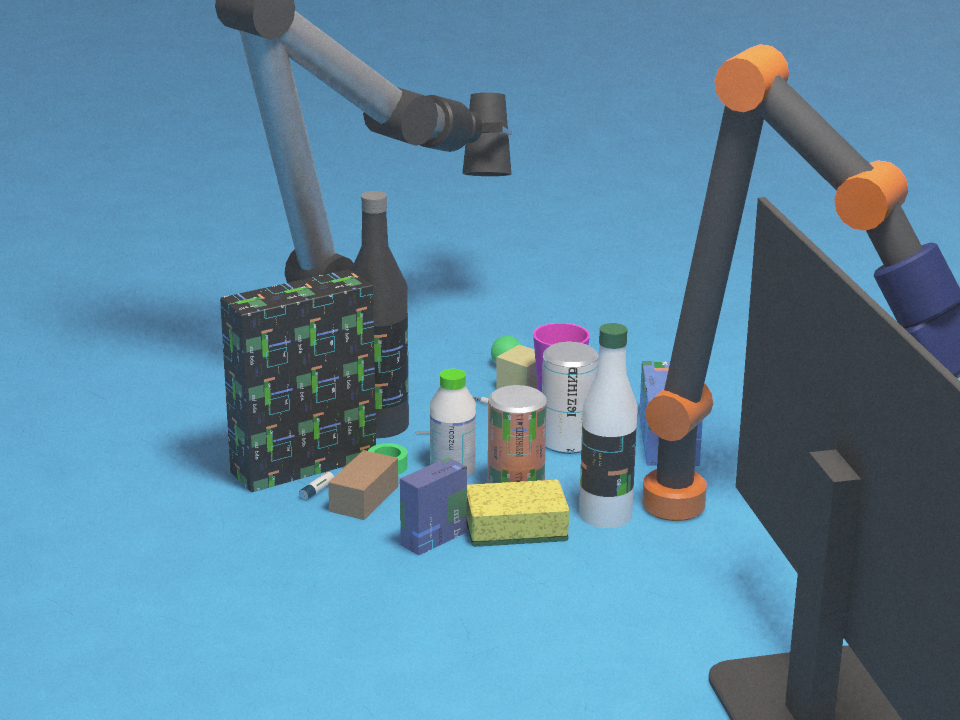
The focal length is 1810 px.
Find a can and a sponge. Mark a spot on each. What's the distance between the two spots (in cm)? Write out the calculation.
Can: pixel (516, 434), depth ≈ 202.7 cm
Sponge: pixel (517, 513), depth ≈ 197.1 cm
Gap across the image ≈ 8.4 cm
Depth gap = 202.7 − 197.1 = 5.6 cm
Distance = √(gap across the image² + depth gap²) = √(8.4² + 5.6²) = 10.1 cm
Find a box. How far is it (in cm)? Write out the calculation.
Location: (299, 377)
Edge pixels: (295, 281), (307, 476)
Size in pixels = √((307 − 295)² + (476 − 281)²) = 195 px
Actual size ≈ 23.2 cm
Distance from the camera = focal length × actual size ÷ size in pixels = 1810 × 23.2 ÷ 195 = 215.3 cm
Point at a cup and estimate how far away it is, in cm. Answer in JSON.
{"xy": [488, 145], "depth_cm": 237.1}
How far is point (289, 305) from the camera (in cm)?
201.9
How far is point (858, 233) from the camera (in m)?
2.847
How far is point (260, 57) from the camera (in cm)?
205.9
